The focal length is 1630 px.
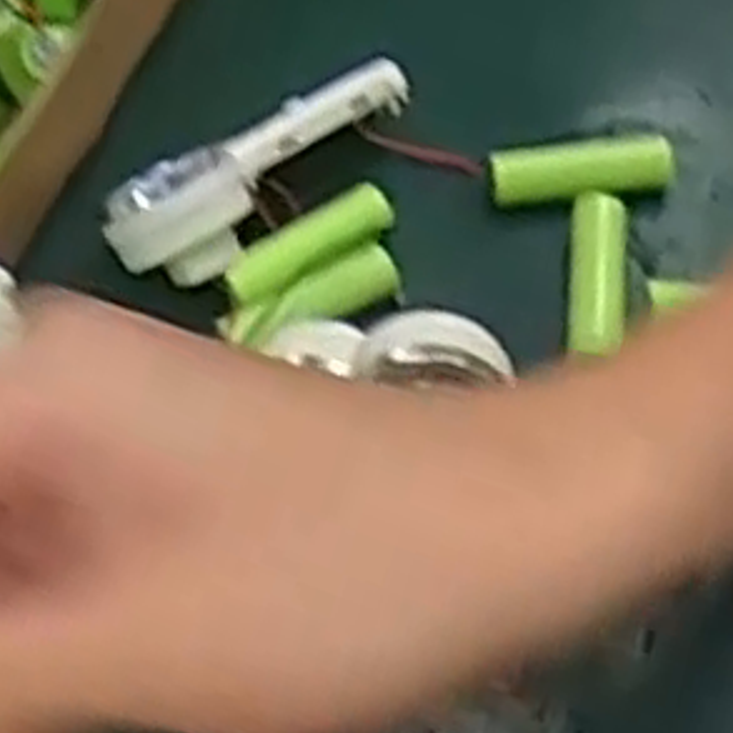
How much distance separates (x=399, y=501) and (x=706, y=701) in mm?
161

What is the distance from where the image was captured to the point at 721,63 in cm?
48.8

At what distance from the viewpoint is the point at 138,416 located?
249 millimetres

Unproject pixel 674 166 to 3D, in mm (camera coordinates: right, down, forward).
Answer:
(86, -56, 456)

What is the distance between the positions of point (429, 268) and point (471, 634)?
20.0 cm

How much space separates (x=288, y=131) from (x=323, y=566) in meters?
0.211

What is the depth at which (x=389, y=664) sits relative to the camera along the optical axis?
0.823 feet

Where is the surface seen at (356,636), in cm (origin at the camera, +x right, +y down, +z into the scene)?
(-0.2, 4.0, 25.0)

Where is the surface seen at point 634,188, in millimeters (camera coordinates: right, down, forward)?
(74, -49, 451)

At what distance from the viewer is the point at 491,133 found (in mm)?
507

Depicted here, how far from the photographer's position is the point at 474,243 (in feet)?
1.471

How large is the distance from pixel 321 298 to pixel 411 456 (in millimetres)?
178

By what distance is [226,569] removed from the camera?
0.246 metres

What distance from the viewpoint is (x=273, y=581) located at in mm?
247

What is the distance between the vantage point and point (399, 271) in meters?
0.436

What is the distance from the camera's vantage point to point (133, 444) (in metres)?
0.248
